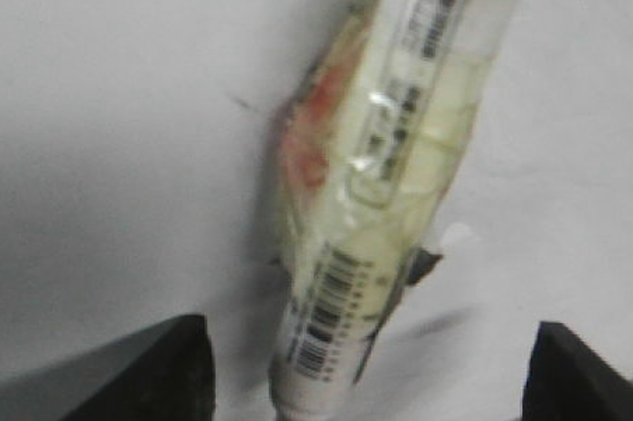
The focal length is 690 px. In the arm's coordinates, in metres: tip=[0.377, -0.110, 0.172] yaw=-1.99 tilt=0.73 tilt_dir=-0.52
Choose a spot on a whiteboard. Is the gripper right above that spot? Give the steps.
Whiteboard: at (130, 17)
Where the gripper would land: (373, 368)
Gap right in the picture ≈ -0.036 m
Gap up in the picture ≈ 0.039 m
Picture right, in the arm's axes = (cos(yaw), sin(yaw)) = (cos(-1.99), sin(-1.99)) = (-0.407, -0.913)
Picture up, in the arm's axes = (-sin(yaw), cos(yaw)) = (0.913, -0.407)
Move = gap right * picture right + gap up * picture up = -0.036 * (-0.407, -0.913) + 0.039 * (0.913, -0.407) = (0.050, 0.017) m
Goal = tip + move = (0.377, -0.110) + (0.050, 0.017) = (0.427, -0.093) m
Length of the move = sqrt(0.050^2 + 0.017^2) = 0.053 m
Lined up (within 0.02 m)? 0.053 >= 0.02, so no
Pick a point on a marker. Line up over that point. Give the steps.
Marker: at (377, 133)
Where the gripper would land: (373, 368)
Gap right in the picture ≈ -0.004 m
Gap up in the picture ≈ 0.024 m
Picture right, in the arm's axes = (cos(yaw), sin(yaw)) = (cos(-1.99), sin(-1.99)) = (-0.407, -0.913)
Picture up, in the arm's axes = (-sin(yaw), cos(yaw)) = (0.913, -0.407)
Move = gap right * picture right + gap up * picture up = -0.004 * (-0.407, -0.913) + 0.024 * (0.913, -0.407) = (0.024, -0.006) m
Goal = tip + move = (0.377, -0.110) + (0.024, -0.006) = (0.401, -0.116) m
Length of the move = sqrt(0.024^2 + (-0.006)^2) = 0.025 m
Lined up to begin with (within 0.02 m)? 0.025 >= 0.02, so no
